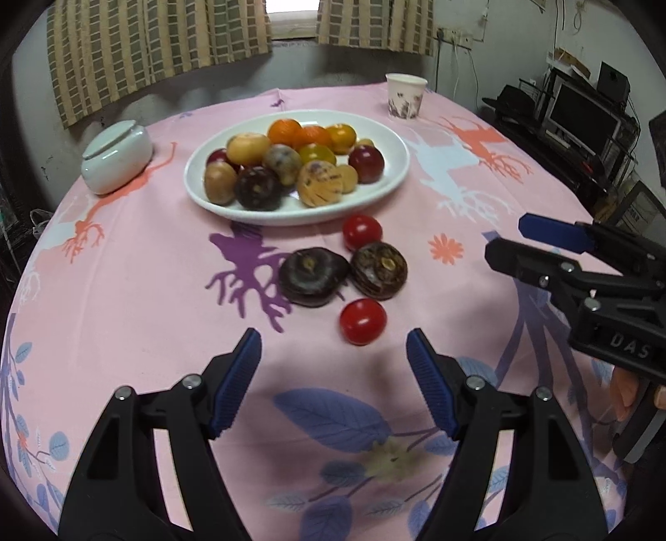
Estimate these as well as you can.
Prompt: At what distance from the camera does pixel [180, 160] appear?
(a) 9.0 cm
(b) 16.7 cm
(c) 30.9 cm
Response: (c)

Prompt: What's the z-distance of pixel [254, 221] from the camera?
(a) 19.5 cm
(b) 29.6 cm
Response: (a)

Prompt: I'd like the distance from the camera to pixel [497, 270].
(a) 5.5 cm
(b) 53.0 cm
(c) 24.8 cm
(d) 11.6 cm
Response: (d)

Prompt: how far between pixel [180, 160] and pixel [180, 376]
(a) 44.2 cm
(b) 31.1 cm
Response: (b)

